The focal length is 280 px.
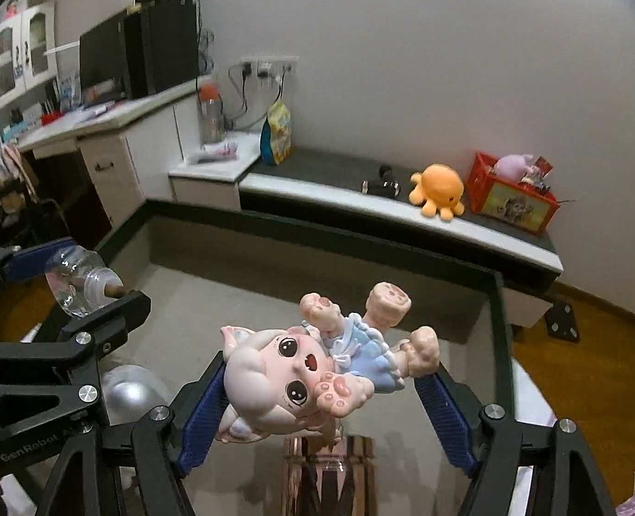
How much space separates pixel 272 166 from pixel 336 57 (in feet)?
1.58

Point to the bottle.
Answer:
[76,289]

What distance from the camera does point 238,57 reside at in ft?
2.99

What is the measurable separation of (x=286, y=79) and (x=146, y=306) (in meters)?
1.09

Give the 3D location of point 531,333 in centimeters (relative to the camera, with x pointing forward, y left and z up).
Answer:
(97.9, -96.4, -31.9)

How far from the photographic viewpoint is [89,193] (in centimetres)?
164.5

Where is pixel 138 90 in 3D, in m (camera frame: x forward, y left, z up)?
(0.743, 0.641, 0.621)

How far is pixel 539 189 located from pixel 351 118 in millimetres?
758

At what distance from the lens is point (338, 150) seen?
110.9 centimetres

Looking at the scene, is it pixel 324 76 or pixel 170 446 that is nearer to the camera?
pixel 170 446

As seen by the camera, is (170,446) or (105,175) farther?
(105,175)

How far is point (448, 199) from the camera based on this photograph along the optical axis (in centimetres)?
80.3

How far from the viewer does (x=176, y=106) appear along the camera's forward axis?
848 mm

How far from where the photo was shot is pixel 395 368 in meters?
0.08

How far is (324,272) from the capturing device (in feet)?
0.65

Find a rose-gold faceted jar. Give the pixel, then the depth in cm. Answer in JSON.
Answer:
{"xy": [330, 488], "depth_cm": 8.5}

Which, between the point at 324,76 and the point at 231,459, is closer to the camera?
the point at 231,459

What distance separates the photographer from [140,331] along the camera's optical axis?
179mm

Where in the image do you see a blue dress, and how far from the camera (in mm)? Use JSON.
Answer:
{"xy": [368, 358], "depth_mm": 85}

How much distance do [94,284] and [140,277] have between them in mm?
101
